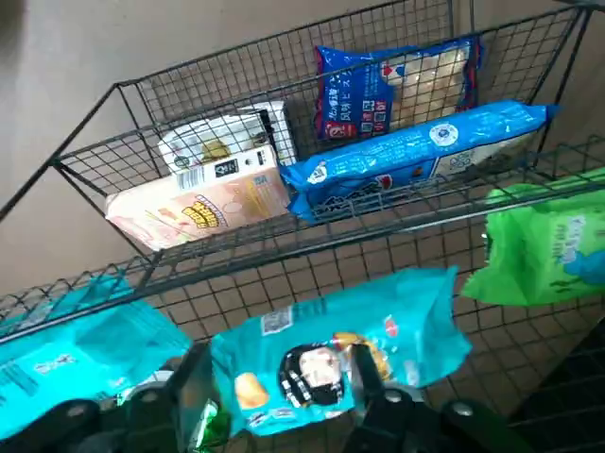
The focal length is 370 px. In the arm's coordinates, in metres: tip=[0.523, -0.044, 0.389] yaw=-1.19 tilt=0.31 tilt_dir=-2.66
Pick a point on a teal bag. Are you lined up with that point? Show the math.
Teal bag: pixel (331, 363)
Where the gripper would land: (284, 341)
Error right in the picture ~ 0.021 m
Error up in the picture ~ -0.005 m
Picture right, in the arm's axes = (cos(yaw), sin(yaw)) = (cos(-1.19), sin(-1.19)) = (0.372, -0.928)
Picture up, in the arm's axes = (-sin(yaw), cos(yaw)) = (0.928, 0.372)
Move = error right * picture right + error up * picture up = 0.021 * (0.372, -0.928) + (-0.005) * (0.928, 0.372) = (0.003, -0.021) m
New position = tip + move = (0.523, -0.044) + (0.003, -0.021) = (0.526, -0.065) m
Length of the move = sqrt(0.003**2 + (-0.021)**2) = 0.021 m
Lined up (within 0.02 m)? 0.021 >= 0.02, so no
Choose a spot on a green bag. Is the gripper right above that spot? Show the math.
Green bag: pixel (544, 259)
Where the gripper would land: (284, 341)
Error right in the picture ~ 0.099 m
Error up in the picture ~ 0.046 m
Picture right, in the arm's axes = (cos(yaw), sin(yaw)) = (cos(-1.19), sin(-1.19)) = (0.372, -0.928)
Picture up, in the arm's axes = (-sin(yaw), cos(yaw)) = (0.928, 0.372)
Move = error right * picture right + error up * picture up = 0.099 * (0.372, -0.928) + 0.046 * (0.928, 0.372) = (0.080, -0.075) m
New position = tip + move = (0.523, -0.044) + (0.080, -0.075) = (0.603, -0.119) m
Length of the move = sqrt(0.080**2 + (-0.075)**2) = 0.110 m
Lined up (within 0.02 m)? 0.110 >= 0.02, so no
